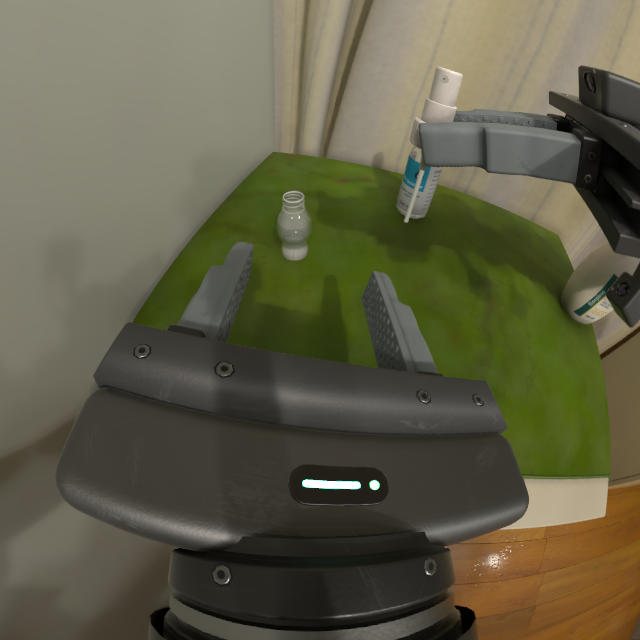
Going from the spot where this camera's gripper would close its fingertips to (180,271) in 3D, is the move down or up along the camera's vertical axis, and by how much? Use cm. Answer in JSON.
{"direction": "up", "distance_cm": 2.3}

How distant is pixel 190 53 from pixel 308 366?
0.31 meters

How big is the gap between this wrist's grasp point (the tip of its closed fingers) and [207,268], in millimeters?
151

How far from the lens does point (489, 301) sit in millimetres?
248

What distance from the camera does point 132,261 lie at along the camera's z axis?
213 millimetres

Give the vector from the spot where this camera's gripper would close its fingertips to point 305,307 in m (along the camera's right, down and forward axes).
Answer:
(-0.007, 0.016, 0.084)

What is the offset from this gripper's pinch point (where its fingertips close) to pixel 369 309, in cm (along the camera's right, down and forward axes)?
(3.1, 2.1, -0.6)

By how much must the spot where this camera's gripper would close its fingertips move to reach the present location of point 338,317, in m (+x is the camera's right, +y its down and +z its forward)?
(0.021, 0.024, 0.080)

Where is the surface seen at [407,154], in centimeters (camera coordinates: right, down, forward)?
(13.6, -25.6, 36.0)

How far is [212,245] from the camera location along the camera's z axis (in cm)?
27.2

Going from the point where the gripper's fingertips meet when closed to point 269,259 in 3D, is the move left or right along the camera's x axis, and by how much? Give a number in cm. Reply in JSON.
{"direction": "left", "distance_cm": 4.4}

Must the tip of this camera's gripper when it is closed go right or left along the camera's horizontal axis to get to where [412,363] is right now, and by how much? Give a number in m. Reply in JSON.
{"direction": "right", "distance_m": 0.039}

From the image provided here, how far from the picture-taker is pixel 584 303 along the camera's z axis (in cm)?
21.3

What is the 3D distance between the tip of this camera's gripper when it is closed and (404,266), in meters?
0.15

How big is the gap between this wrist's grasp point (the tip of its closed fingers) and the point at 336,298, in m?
0.09

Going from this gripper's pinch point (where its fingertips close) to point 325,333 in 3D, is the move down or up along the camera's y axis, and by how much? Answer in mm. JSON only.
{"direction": "down", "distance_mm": 37}

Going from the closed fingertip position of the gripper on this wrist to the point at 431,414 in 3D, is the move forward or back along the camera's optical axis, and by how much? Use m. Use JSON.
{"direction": "back", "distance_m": 0.087}

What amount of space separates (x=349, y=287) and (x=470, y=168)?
11.78 inches

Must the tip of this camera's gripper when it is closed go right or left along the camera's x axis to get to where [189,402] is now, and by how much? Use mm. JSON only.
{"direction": "left", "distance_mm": 21}

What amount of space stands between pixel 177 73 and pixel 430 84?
30.7 centimetres
